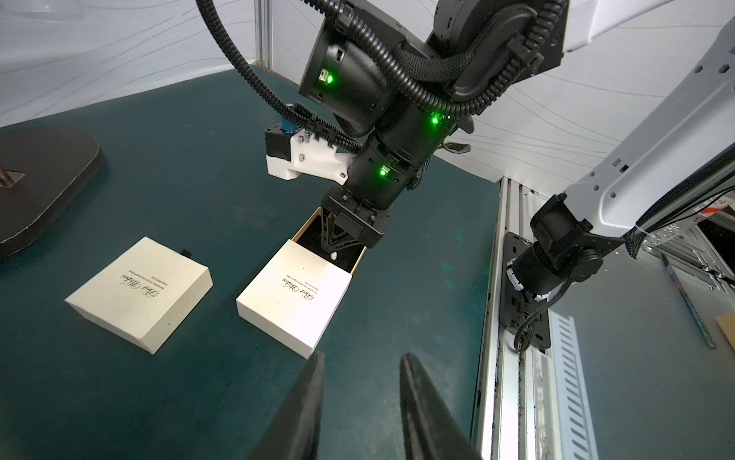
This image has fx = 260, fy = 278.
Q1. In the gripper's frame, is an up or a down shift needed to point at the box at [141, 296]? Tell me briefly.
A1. Move down.

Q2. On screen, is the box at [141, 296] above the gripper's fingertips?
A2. Yes.

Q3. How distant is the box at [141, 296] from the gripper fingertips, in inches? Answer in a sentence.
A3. The straight-line distance between the gripper tips and the box at [141, 296] is 9.9 in.

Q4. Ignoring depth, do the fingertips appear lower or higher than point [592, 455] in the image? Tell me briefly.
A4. In the image, the fingertips appear higher than point [592, 455].

